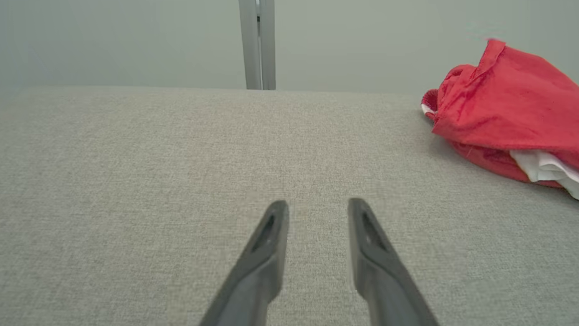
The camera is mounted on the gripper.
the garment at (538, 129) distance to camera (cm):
26.2
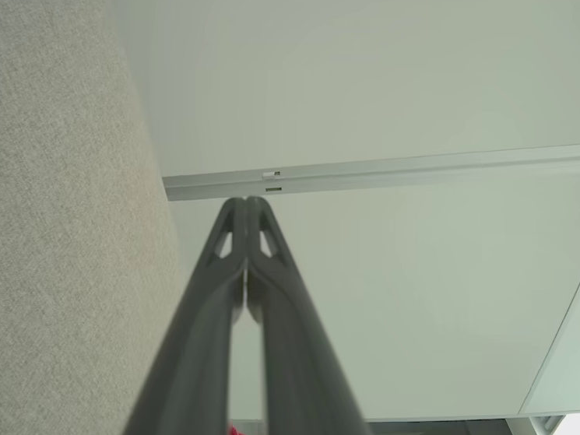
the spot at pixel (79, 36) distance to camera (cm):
25.5
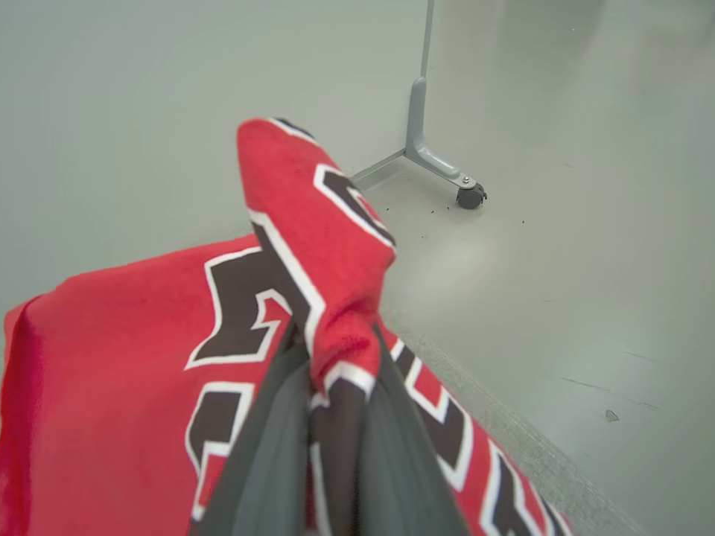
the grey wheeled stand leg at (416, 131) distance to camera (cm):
91.3
